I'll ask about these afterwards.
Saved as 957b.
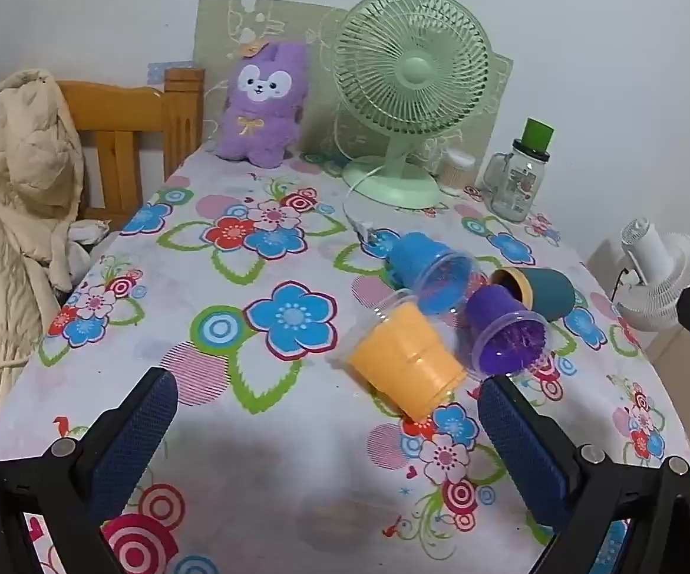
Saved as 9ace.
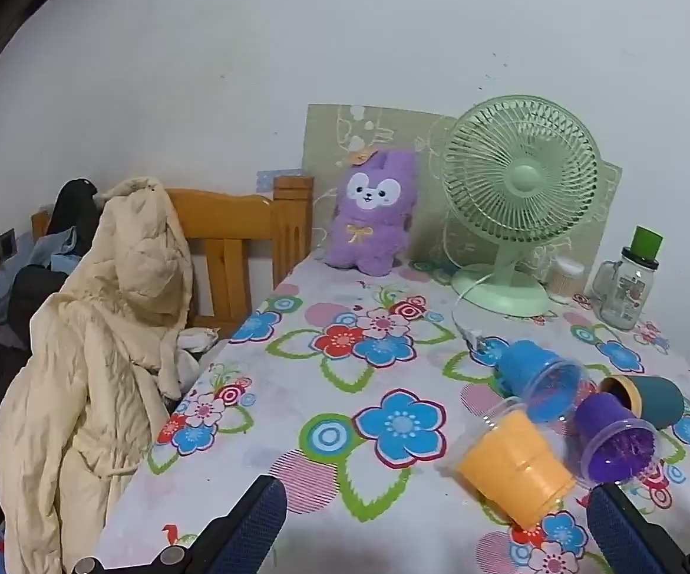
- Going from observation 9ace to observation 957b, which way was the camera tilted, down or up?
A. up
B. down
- B. down
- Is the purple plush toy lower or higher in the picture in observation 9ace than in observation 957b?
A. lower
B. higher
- A. lower
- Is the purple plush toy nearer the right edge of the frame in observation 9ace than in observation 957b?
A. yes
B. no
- A. yes
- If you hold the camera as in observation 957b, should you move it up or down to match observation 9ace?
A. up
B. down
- A. up
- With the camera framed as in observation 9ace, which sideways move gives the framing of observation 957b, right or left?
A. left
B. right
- B. right
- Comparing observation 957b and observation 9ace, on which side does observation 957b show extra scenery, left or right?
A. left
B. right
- B. right
